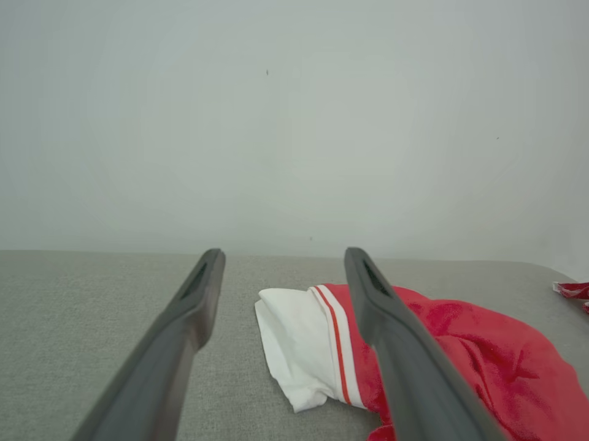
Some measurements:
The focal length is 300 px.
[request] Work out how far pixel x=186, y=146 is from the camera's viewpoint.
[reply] 56.0 cm, roughly.
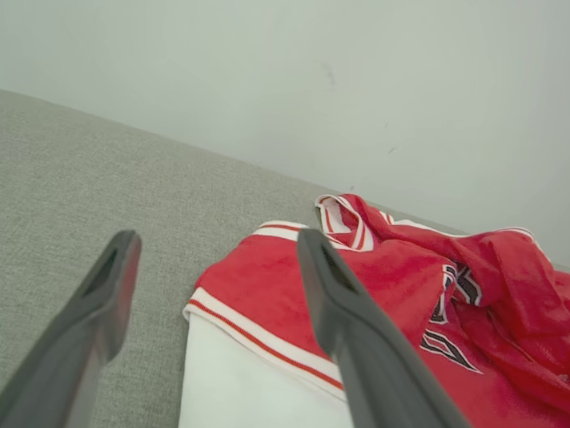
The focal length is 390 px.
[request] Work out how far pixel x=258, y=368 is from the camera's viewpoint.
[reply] 19.8 cm, roughly.
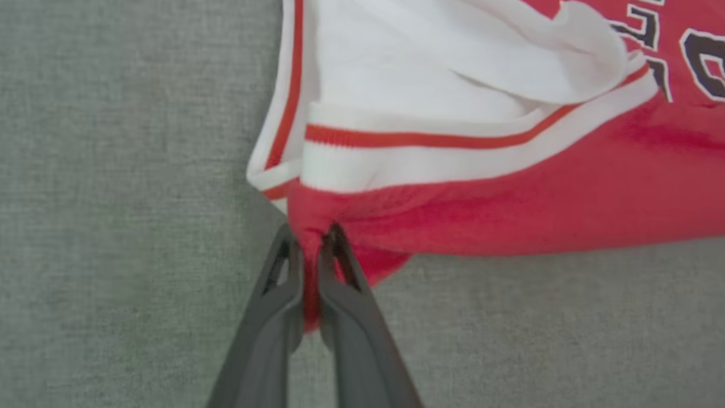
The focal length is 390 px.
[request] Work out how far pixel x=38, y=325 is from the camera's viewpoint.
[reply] 9.6 cm, roughly.
